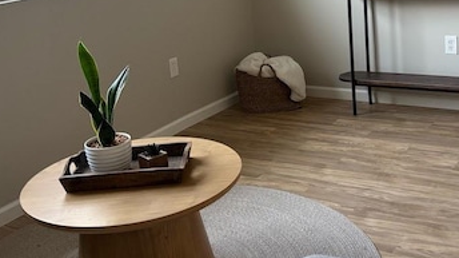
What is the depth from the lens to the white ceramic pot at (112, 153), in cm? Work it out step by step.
Edges: (83, 150), (132, 150)
Real span across the view ≈ 15.8 cm
Apparent span = 132 - 83 = 49 px
Focal length ≈ 620 px
Distance from the camera = focal length × real span / apparent span = 620 × 15.8 / 49 = 199.9 cm
